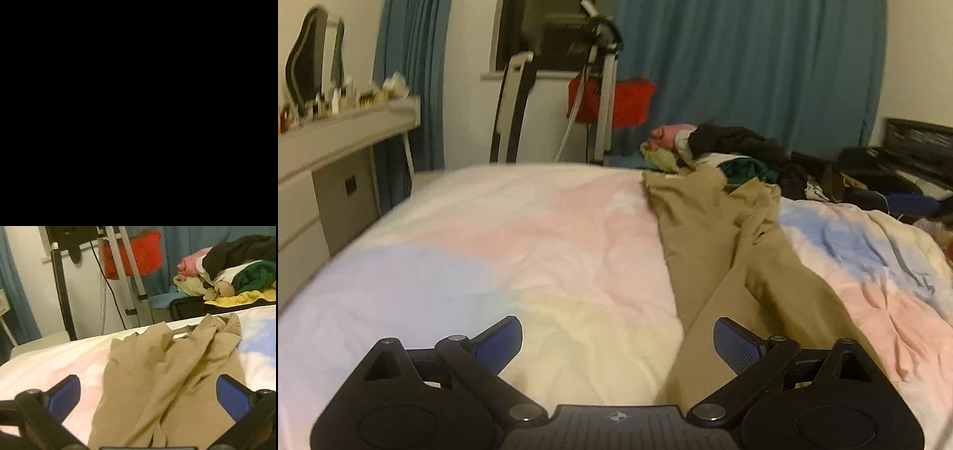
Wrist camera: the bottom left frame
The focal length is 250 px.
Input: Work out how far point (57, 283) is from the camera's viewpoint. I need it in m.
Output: Maybe 1.175 m.
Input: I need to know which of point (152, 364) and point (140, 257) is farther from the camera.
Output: It's point (140, 257).
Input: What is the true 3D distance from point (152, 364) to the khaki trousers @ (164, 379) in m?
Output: Estimated: 0.049 m.
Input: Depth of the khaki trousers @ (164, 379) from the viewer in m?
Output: Looks like 0.404 m.
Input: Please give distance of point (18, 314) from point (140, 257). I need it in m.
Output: I get 1.137 m.
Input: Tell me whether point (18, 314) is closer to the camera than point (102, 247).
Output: no
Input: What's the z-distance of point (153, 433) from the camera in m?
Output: 0.329 m, roughly.
